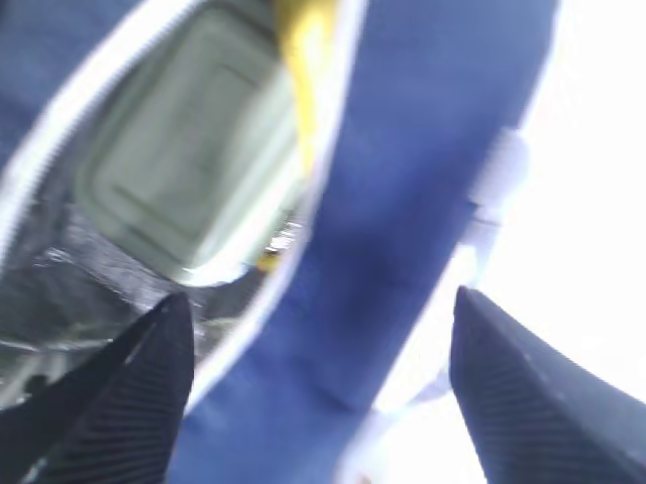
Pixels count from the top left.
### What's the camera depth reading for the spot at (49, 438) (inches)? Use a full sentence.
From where the picture was taken, the spot at (49, 438) is about 2.6 inches away.

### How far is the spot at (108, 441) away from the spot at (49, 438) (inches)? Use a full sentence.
The distance from the spot at (108, 441) to the spot at (49, 438) is 0.5 inches.

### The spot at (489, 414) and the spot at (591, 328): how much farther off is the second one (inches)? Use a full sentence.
How much farther the spot at (591, 328) is than the spot at (489, 414) from the camera: 7.6 inches.

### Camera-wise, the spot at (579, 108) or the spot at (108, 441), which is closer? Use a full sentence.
Looking at the spot at (579, 108) and the spot at (108, 441), the camera sits closer to the spot at (108, 441).

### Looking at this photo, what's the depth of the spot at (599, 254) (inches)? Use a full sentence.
The z-distance from the camera to the spot at (599, 254) is 11.5 inches.

